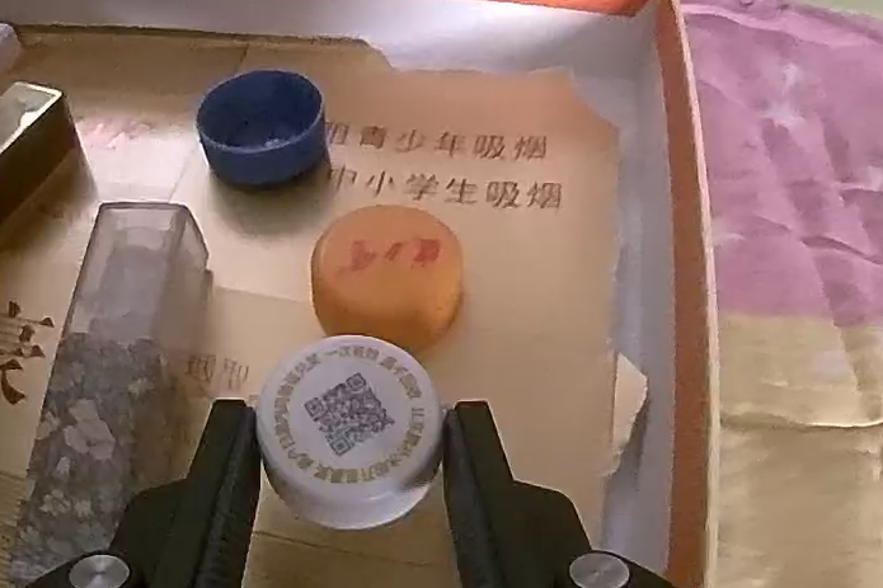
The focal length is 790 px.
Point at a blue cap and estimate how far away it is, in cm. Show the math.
Position in the image: (261, 126)
Edge pixels: (198, 138), (325, 122)
Size in pixels = √((325 - 198)² + (138 - 122)²) = 128 px
Real size ≈ 3.0 cm
Depth = focal length × real size / size in pixels = 790 × 3.0 / 128 = 18.5 cm
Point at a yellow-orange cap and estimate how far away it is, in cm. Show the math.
Position in the image: (385, 274)
Edge pixels: (311, 256), (463, 292)
Size in pixels = √((463 - 311)² + (292 - 256)²) = 156 px
Real size ≈ 3.0 cm
Depth = focal length × real size / size in pixels = 790 × 3.0 / 156 = 15.2 cm
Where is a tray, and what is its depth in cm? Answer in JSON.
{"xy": [684, 165], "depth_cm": 14.5}
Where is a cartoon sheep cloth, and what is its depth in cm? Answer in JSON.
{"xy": [878, 140], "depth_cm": 18.5}
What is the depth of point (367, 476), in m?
0.112
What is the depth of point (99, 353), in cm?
13.2
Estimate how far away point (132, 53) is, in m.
0.218
